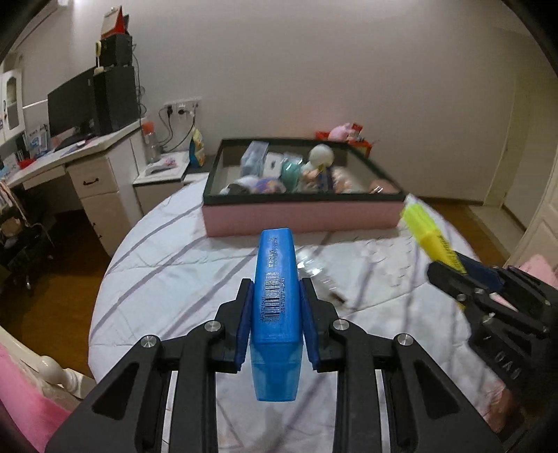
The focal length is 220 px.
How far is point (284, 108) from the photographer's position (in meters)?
1.179

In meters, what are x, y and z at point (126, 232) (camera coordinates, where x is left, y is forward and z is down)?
(0.801, 0.976, 0.019)

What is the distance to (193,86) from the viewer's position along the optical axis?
1005 mm

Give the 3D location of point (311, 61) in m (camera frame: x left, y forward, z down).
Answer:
(-0.229, 0.993, -1.014)

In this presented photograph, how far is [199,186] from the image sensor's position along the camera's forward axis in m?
0.364

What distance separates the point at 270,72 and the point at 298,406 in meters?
1.391

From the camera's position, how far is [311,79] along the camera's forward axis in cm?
107.0

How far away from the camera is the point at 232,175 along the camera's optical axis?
39.2 cm

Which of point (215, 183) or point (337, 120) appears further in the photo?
point (337, 120)

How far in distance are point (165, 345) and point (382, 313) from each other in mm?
194

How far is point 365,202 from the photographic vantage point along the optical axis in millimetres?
259

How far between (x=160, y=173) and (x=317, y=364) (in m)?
1.197

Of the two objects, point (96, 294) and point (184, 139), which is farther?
point (184, 139)

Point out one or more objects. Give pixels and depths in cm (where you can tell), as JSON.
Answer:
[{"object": "desk", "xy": [69, 157]}, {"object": "pink box", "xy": [300, 216], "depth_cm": 26.0}, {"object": "blue highlighter", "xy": [276, 300], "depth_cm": 9.8}, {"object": "yellow highlighter", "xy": [429, 237], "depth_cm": 12.7}]

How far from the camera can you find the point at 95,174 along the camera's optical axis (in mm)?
724

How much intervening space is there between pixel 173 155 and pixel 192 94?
402 mm

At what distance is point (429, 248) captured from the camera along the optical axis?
4.99 inches

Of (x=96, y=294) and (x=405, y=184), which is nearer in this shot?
(x=96, y=294)
